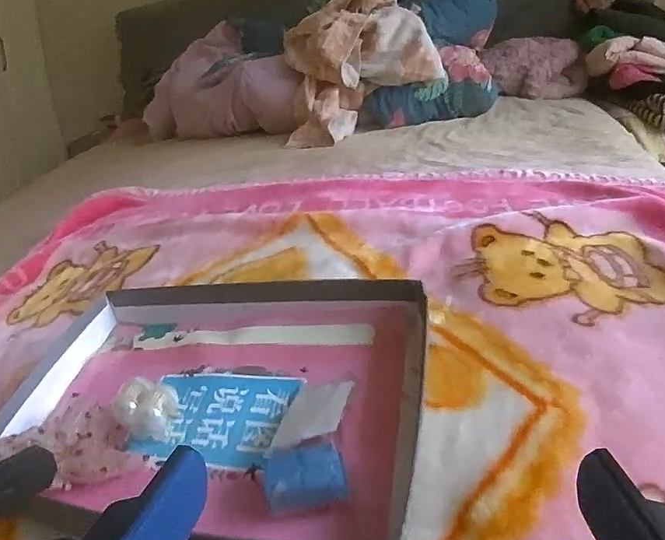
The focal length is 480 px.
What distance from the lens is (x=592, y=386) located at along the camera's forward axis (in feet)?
0.90

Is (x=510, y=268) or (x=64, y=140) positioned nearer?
(x=510, y=268)

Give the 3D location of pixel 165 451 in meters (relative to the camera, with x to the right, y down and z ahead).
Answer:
(-0.113, 0.115, 0.283)

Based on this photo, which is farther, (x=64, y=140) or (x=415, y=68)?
(x=64, y=140)

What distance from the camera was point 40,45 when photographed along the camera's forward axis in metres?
2.34

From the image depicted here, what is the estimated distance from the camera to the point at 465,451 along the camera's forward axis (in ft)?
0.83

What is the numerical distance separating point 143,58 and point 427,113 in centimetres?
165.9

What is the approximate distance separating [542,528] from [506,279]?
252 millimetres

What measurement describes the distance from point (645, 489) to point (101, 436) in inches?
13.27

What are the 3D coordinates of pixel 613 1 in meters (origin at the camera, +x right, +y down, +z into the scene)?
(1.015, -1.074, 1.382)

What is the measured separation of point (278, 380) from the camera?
0.33 metres

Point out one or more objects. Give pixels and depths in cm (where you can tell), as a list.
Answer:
- shallow grey box (411,405)
- sheer dotted bow (78,436): 27.8 cm
- pearl hair clip (144,408): 28.6 cm
- small blue packet (307,475): 22.7 cm

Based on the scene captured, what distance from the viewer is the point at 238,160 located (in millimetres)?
1054

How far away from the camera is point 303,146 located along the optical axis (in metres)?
1.05

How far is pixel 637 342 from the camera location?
30.2cm

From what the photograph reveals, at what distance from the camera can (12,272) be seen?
0.60 metres

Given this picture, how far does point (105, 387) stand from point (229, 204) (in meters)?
0.38

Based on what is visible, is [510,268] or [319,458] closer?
[319,458]
